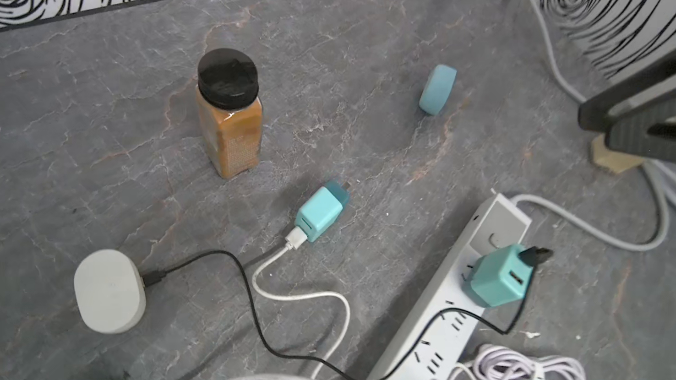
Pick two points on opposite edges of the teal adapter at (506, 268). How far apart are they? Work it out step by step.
Physical size ≈ 5.8 cm
Edge pixels: (482, 307), (522, 245)
Apparent size = √((522 − 482)² + (307 − 245)²) = 74 px
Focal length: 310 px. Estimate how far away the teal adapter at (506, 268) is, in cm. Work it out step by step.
Depth = focal length × physical size ÷ apparent size = 310 × 5.8 ÷ 74 = 24.3 cm
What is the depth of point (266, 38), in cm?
38.2
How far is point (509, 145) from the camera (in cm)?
39.8
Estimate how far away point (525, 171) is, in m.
0.387
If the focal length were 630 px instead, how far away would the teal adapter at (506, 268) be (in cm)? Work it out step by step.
Depth = focal length × physical size ÷ apparent size = 630 × 5.8 ÷ 74 = 49.4 cm
